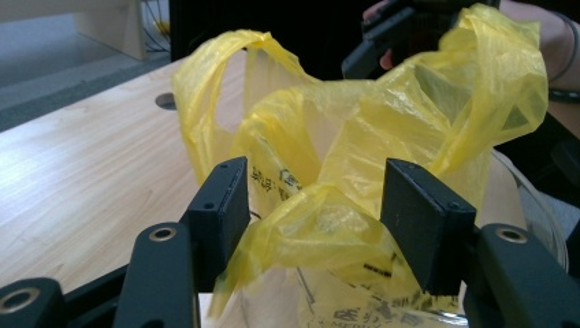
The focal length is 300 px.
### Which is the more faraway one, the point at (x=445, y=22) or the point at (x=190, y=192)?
the point at (x=190, y=192)

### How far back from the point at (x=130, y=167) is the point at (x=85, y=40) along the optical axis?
1568 mm

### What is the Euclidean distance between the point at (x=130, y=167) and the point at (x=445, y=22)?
340 mm

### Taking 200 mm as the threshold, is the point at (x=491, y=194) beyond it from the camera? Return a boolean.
true

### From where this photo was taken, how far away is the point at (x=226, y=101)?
468 mm

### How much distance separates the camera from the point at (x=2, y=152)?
309 mm

